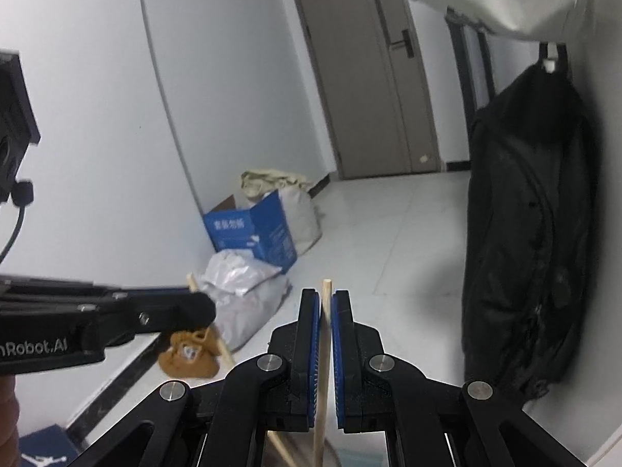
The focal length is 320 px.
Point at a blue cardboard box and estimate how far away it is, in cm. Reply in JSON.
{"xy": [259, 228], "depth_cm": 132.3}
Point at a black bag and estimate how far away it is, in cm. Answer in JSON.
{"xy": [532, 186], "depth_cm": 23.7}
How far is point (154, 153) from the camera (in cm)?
114.2
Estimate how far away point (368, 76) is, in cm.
218.5
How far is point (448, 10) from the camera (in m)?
0.231
